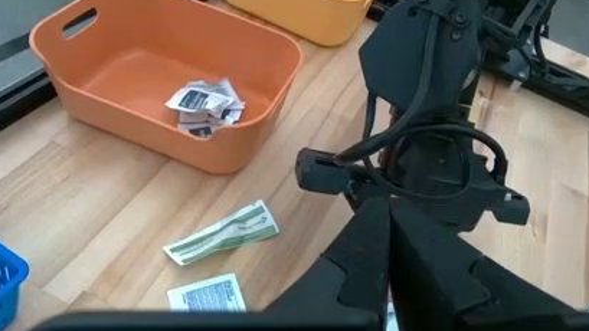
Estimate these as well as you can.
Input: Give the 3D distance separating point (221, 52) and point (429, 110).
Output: 285 mm
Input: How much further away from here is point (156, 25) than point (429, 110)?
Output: 230 mm
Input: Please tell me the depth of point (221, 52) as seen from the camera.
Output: 484 mm
